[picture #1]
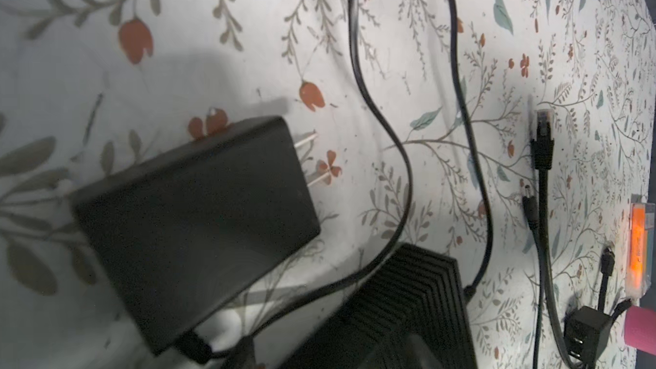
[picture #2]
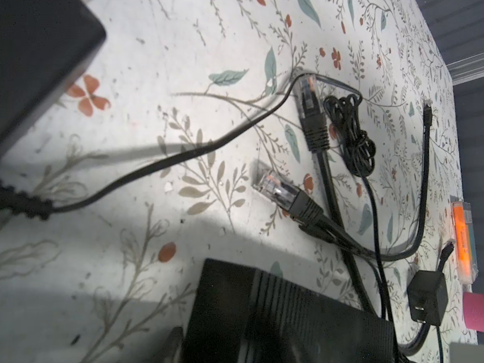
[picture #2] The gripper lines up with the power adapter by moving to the right.
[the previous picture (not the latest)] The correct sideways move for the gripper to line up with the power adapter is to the left.
